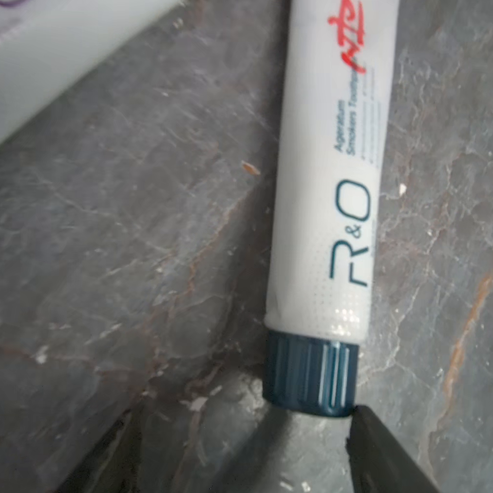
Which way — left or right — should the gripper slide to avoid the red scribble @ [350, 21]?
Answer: left
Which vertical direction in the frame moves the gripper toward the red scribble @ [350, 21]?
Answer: up
